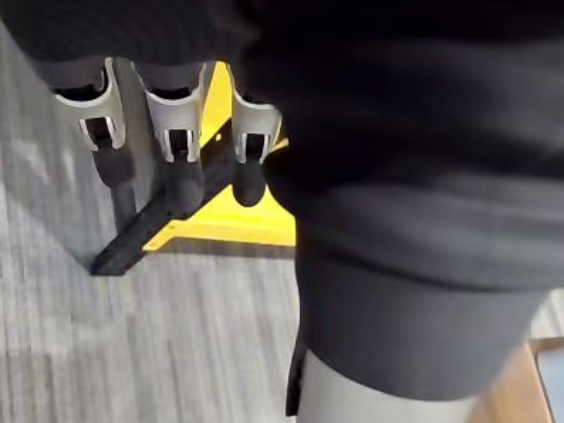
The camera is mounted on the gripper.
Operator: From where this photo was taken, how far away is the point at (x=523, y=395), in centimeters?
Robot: Estimated at 100.9 cm.
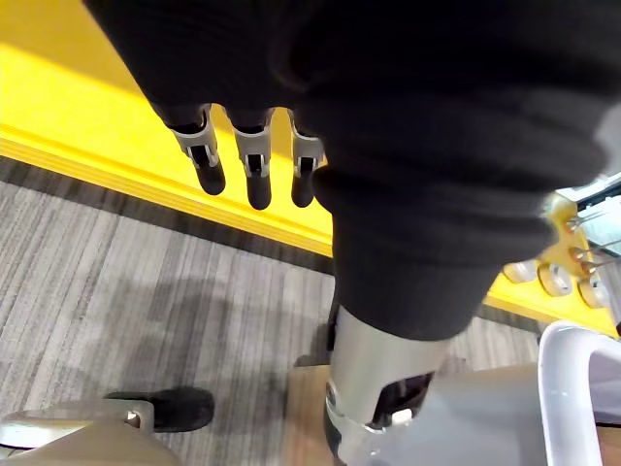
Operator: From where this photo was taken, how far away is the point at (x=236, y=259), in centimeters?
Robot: Estimated at 65.7 cm.
